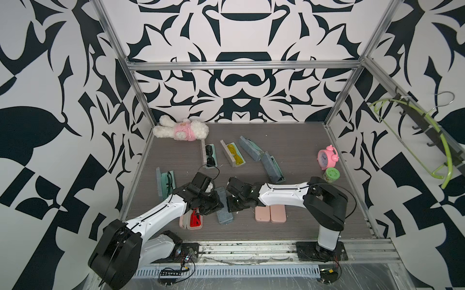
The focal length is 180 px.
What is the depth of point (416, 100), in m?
0.676
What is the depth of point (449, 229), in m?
0.580
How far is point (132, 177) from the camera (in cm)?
102.5
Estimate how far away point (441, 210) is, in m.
0.595
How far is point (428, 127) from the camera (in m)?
0.598
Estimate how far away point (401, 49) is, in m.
0.736
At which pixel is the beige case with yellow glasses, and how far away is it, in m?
(233, 155), 1.050 m
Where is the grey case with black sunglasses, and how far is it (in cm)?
(209, 159), 103.0 cm
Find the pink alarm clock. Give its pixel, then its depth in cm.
(327, 158), 94.4 cm
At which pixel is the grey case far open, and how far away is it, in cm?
(257, 153), 98.1 cm
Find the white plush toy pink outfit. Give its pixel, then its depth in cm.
(190, 131), 106.9 cm
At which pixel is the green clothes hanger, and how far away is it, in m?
(447, 184), 0.535 m
